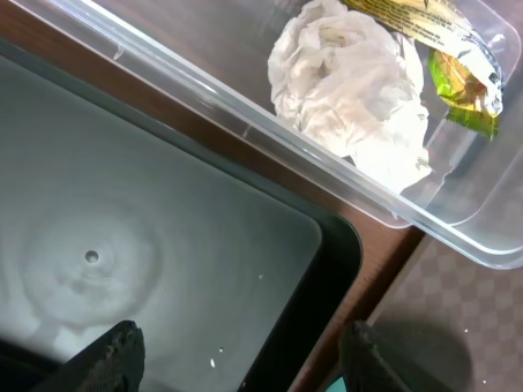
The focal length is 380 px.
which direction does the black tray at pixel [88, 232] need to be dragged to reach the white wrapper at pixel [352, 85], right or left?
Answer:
right
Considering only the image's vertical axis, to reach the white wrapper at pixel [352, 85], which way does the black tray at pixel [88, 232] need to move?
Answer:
up
